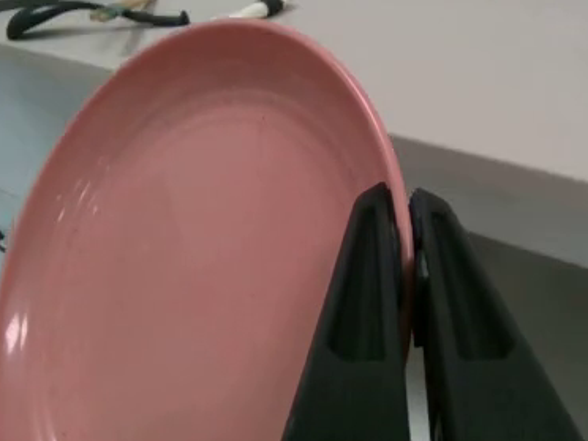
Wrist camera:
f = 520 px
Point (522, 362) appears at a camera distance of seven centimetres.
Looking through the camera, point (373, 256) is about ten centimetres away.
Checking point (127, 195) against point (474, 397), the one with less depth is point (474, 397).
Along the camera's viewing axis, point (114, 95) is nineteen centimetres out.
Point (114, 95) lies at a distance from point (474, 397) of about sixteen centimetres.
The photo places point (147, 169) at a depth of nineteen centimetres.
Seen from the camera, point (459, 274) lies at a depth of nine centimetres.
